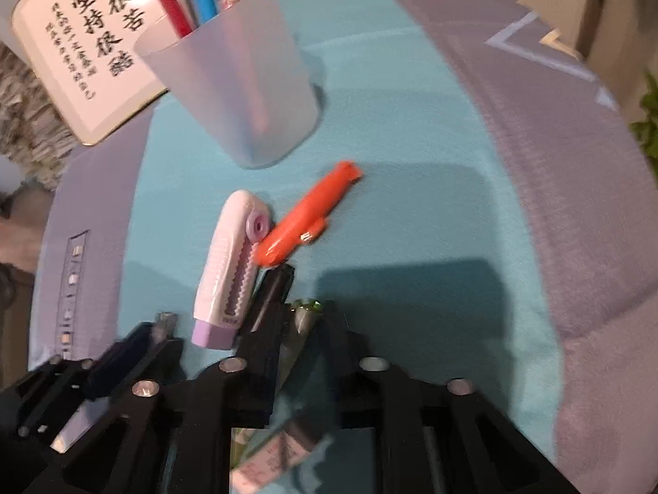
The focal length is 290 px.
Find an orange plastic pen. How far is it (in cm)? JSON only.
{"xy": [303, 222], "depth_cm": 13.8}
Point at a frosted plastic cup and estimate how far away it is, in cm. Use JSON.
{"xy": [236, 72], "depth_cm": 10.9}
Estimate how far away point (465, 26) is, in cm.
16.7
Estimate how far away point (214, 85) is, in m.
0.111
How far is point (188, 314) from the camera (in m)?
0.149
